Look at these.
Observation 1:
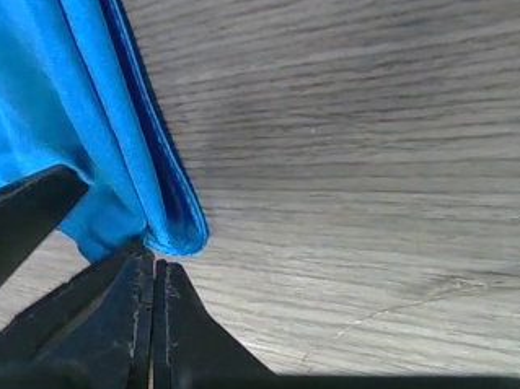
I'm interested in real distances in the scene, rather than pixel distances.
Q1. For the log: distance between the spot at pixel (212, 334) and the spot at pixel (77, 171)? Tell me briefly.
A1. That's roughly 10.6 cm.

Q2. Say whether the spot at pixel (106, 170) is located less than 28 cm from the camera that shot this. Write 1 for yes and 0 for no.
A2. 1

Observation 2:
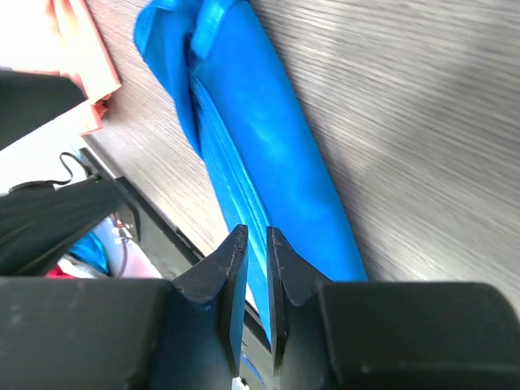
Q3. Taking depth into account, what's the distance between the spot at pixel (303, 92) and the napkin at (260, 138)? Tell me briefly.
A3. Straight line: 3.2 cm.

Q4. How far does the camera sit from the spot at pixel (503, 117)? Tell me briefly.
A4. Around 10.3 cm.

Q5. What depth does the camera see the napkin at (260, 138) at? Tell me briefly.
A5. The depth is 16.9 cm.

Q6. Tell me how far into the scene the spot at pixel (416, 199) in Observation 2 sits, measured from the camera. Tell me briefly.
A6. Roughly 13.6 cm.

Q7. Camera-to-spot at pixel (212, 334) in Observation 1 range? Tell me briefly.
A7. 9.5 cm.

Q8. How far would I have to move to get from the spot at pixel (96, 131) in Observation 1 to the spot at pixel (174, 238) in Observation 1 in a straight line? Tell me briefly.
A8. It's about 3.7 cm.

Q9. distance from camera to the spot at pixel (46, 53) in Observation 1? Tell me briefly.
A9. About 15.7 cm from the camera.

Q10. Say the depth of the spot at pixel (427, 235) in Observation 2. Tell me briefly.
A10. Roughly 13.8 cm.

